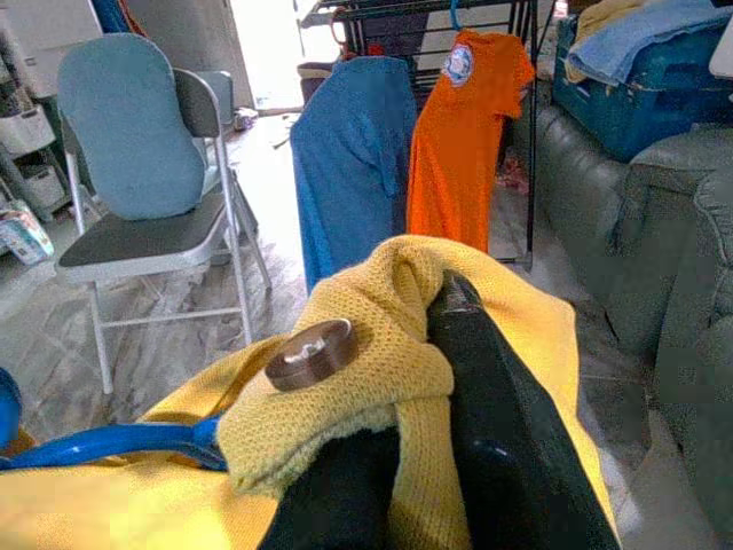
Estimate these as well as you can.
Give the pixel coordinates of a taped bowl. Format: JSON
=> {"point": null}
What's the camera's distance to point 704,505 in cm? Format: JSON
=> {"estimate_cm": 74.3}
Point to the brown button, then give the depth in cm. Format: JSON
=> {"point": [310, 352], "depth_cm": 6.1}
